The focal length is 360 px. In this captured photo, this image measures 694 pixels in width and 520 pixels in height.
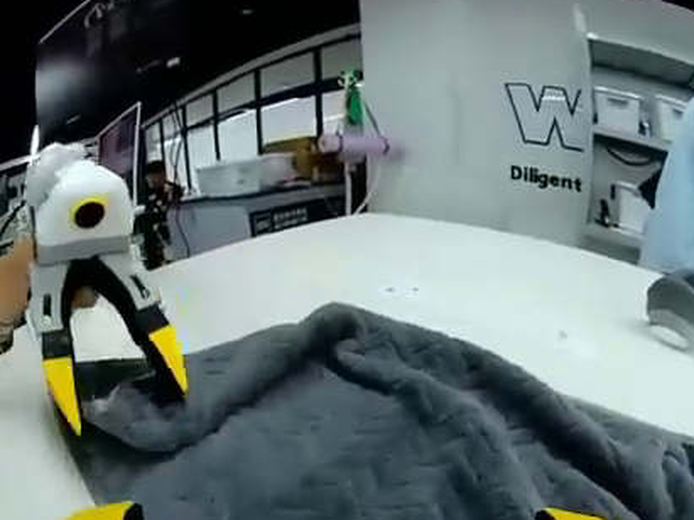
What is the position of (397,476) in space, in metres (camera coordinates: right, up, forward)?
(0.030, -0.120, 0.171)

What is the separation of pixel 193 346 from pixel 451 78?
261.4 cm

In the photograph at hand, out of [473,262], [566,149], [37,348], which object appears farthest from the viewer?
[566,149]

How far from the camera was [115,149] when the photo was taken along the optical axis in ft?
2.35

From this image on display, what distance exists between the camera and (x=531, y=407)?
20.4cm

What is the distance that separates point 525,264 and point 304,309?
445mm

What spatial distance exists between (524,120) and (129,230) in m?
2.58

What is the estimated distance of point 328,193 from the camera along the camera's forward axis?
2597 millimetres

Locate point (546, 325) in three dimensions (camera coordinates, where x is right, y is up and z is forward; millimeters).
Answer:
(237, -66, 371)

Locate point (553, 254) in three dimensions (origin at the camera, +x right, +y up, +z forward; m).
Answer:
(0.463, 0.036, 0.713)

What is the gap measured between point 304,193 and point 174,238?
3.701 feet

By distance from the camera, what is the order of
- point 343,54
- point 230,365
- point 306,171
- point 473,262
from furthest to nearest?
point 343,54 → point 306,171 → point 473,262 → point 230,365

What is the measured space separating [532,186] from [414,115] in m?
0.97

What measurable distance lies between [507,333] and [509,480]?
0.22 m

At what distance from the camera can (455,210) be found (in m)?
2.50

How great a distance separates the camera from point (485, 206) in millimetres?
2406

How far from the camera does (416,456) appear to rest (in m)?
0.19

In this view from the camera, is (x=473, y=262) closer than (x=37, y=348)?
No

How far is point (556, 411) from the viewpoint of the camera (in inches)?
7.61

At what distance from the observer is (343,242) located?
0.77m

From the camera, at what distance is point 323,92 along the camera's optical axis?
3.49 meters

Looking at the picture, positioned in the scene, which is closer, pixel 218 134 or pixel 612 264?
pixel 612 264

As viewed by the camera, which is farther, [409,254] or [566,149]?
[566,149]
